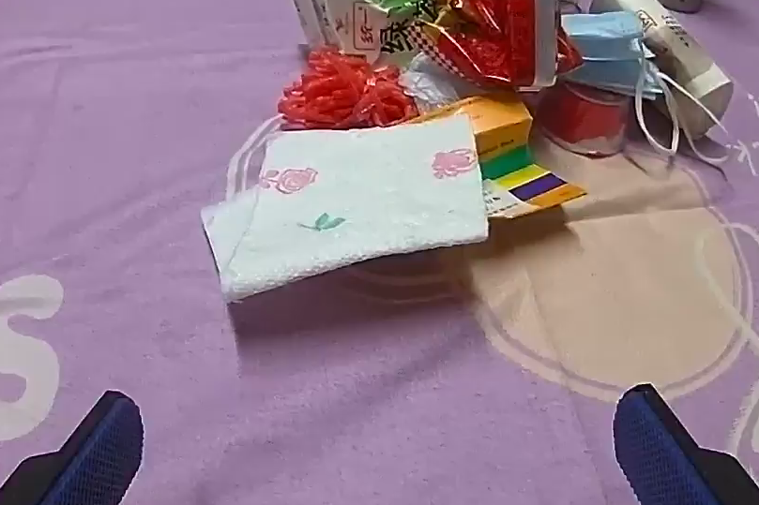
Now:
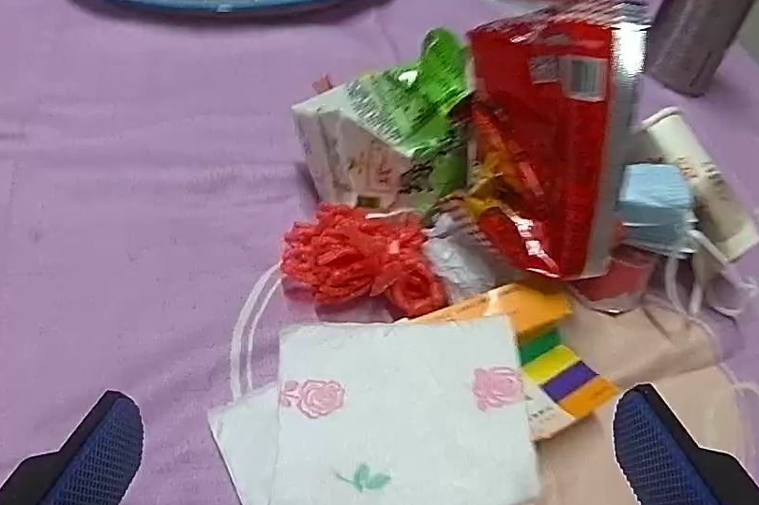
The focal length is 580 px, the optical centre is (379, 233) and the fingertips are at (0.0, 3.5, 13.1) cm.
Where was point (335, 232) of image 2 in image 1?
[321, 70]
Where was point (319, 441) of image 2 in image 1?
[289, 206]
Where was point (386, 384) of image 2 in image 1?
[354, 167]
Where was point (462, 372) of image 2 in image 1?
[424, 155]
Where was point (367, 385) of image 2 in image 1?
[337, 168]
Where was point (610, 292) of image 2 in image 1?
[585, 134]
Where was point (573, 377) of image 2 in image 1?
[542, 184]
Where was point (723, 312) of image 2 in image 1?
[708, 161]
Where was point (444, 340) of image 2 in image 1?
[409, 135]
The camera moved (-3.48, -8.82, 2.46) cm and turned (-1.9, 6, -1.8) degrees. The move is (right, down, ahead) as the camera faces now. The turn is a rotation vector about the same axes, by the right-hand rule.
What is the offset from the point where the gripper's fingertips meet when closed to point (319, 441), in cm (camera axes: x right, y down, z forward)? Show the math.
In image 1: (289, 206)
Lens distortion: small
Without the rotation = (289, 206) rotated by (1.9, -6, 1.8) degrees = (226, 182)
Disparity in y = 182 - 441 = -259 px
Pixels from centre = 182 - 233 = -51 px
Depth = (focal length * move down - pixels from centre * move ahead) / disparity = (580 * (-8.82) - (-51) * 2.46) / (-259) = (-5115.6 - (-125.46)) / (-259) = -4990.14 / (-259) = 19.3 cm
Right of the camera ~ -2.1 cm
Down from the camera ~ 7.3 cm
From the fingertips = (right, down, depth) - fingertips = (-2.1, 7.3, 19.3) - (0.0, 3.5, 13.1) = (-2.1, 3.8, 6.2) cm
Between the fingers? no
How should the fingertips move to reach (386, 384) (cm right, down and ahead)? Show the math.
In image 1: (354, 167)
Lens distortion: small
Without the rotation = (354, 167) rotated by (1.9, -6, 1.8) degrees = (295, 145)
Disparity in y = 145 - 384 = -239 px
Pixels from centre = 145 - 233 = -88 px
Depth = (focal length * move down - pixels from centre * move ahead) / disparity = (580 * (-8.82) - (-88) * 2.46) / (-239) = (-5115.6 - (-216.48)) / (-239) = -4899.12 / (-239) = 20.5 cm
Right of the camera ~ 0.2 cm
Down from the camera ~ 5.5 cm
From the fingertips = (right, down, depth) - fingertips = (0.2, 5.5, 20.5) - (0.0, 3.5, 13.1) = (0.2, 2.0, 7.4) cm
Between the fingers? no
